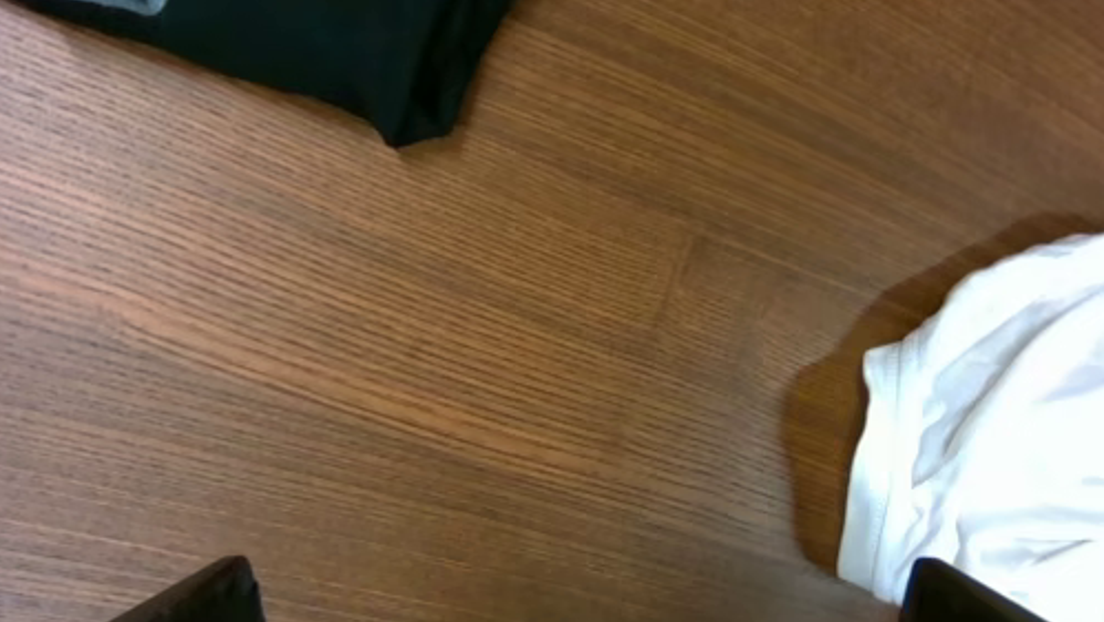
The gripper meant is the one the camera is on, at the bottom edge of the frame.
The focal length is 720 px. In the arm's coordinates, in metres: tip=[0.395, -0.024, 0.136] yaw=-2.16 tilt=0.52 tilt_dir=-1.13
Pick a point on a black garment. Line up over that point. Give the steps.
Black garment: pixel (348, 21)
Going straight down, the gripper lands at: (456, 433)
Error right in the image ≈ -0.033 m
Error up in the image ≈ 0.116 m
Image right, in the arm's axes = (cos(yaw), sin(yaw)) = (cos(-2.16), sin(-2.16)) = (-0.556, -0.831)
Image up, in the arm's axes = (-sin(yaw), cos(yaw)) = (0.831, -0.556)
Move = error right * image right + error up * image up = -0.033 * (-0.556, -0.831) + 0.116 * (0.831, -0.556) = (0.115, -0.037) m
New position = tip + move = (0.395, -0.024) + (0.115, -0.037) = (0.510, -0.061) m
Distance to move = sqrt(0.115^2 + (-0.037)^2) = 0.121 m
Lined up to begin with (within 0.02 m)? 0.121 >= 0.02, so no
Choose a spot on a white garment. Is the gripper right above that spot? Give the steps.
White garment: pixel (1069, 463)
Going straight down, the gripper lands at: (456, 433)
Error right in the image ≈ 0.226 m
Error up in the image ≈ -0.014 m
Image right, in the arm's axes = (cos(yaw), sin(yaw)) = (cos(-2.16), sin(-2.16)) = (-0.556, -0.831)
Image up, in the arm's axes = (-sin(yaw), cos(yaw)) = (0.831, -0.556)
Move = error right * image right + error up * image up = 0.226 * (-0.556, -0.831) + (-0.014) * (0.831, -0.556) = (-0.137, -0.180) m
New position = tip + move = (0.395, -0.024) + (-0.137, -0.180) = (0.258, -0.204) m
Distance to move = sqrt((-0.137)^2 + (-0.180)^2) = 0.226 m
Lined up (within 0.02 m)? 0.226 >= 0.02, so no
